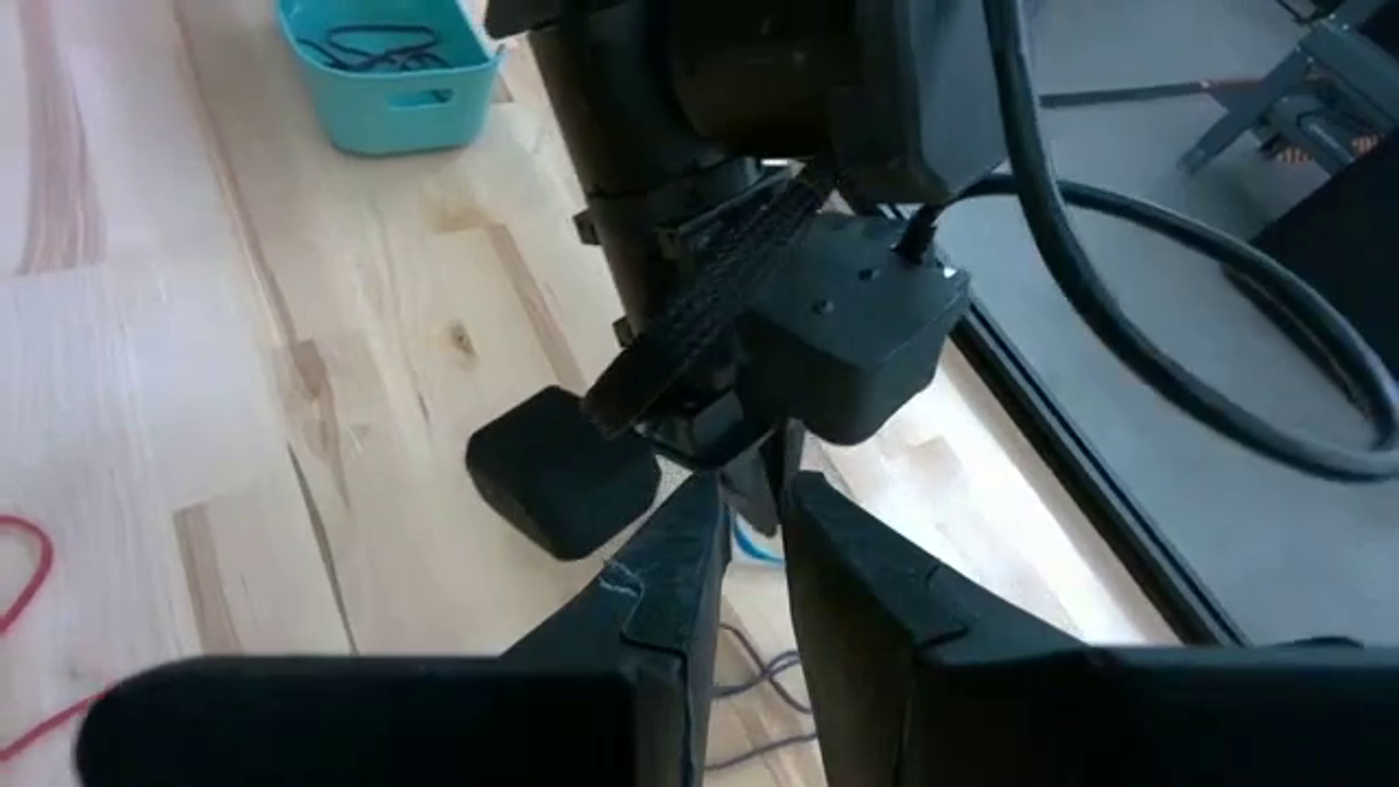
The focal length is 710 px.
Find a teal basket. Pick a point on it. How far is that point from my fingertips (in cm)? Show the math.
Where the fingertips would meet: at (762, 512), depth ≈ 10.9 cm
Teal basket: at (385, 110), depth ≈ 36.0 cm
Forward = object depth - fingertip depth = 36.0 - 10.9 = 25.1 cm
Right of the fingertips ≈ -16.7 cm
Down from the fingertips ≈ -16.1 cm
Straight-line distance = √(forward² + right² + down²) = √(25.1² + (-16.7)² + (-16.1)²) = 34.2 cm
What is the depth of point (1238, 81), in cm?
311.6
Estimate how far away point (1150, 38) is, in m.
3.106
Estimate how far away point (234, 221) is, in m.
0.343
